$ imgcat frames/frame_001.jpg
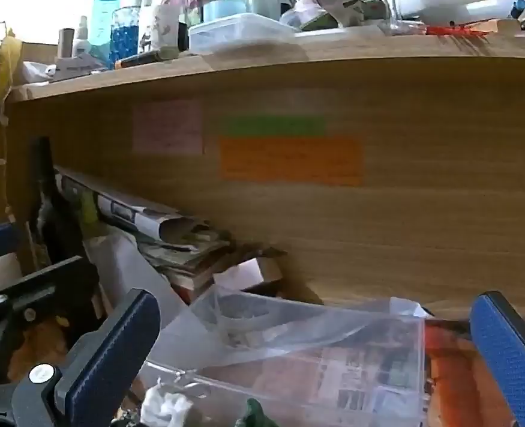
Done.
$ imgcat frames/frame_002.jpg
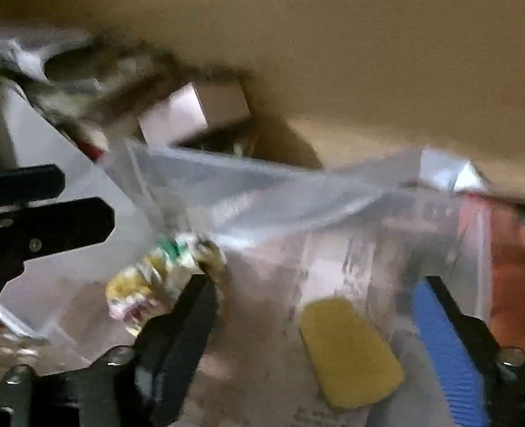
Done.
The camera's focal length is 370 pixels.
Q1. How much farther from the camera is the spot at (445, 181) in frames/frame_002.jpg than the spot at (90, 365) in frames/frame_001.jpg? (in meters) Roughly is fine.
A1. 0.21 m

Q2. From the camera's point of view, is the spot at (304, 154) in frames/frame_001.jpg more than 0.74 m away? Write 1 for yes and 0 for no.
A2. 0

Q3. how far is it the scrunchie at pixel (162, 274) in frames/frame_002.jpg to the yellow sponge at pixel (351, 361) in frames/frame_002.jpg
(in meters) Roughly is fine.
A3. 0.14 m

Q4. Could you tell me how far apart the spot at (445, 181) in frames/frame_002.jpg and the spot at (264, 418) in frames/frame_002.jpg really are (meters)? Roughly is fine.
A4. 0.23 m

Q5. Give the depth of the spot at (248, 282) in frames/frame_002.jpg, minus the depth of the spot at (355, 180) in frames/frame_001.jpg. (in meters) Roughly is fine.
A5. -0.21 m

